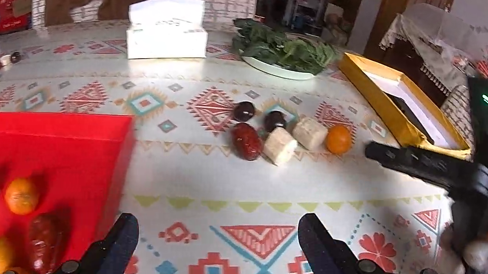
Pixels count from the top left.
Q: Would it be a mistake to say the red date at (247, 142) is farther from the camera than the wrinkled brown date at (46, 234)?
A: no
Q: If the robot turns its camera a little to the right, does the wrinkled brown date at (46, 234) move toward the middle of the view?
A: no
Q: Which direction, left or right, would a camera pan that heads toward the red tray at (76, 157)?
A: left
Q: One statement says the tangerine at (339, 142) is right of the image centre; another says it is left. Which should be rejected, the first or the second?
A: the second
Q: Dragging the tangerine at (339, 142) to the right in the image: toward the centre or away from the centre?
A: away from the centre
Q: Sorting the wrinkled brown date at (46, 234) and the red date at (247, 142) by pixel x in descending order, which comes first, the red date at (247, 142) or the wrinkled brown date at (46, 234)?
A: the red date
